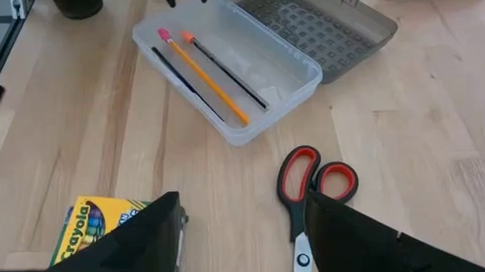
(1) A curtain is raised over the photo from its bottom edge. Which of the orange pencil @ (x=164, y=34) or the red-handled scissors @ (x=313, y=182) gets covered first?
Solution: the red-handled scissors
(2) If you average the pixel positions of the red-handled scissors @ (x=313, y=182) and the orange pencil @ (x=164, y=34), is the result to the left or right of the red-handled scissors @ (x=313, y=182)?
Solution: left
(3) If the red-handled scissors @ (x=313, y=182) and the orange pencil @ (x=164, y=34) are sorted by x with reverse=True, which ends up last, the orange pencil @ (x=164, y=34) or the red-handled scissors @ (x=313, y=182)?
Solution: the orange pencil
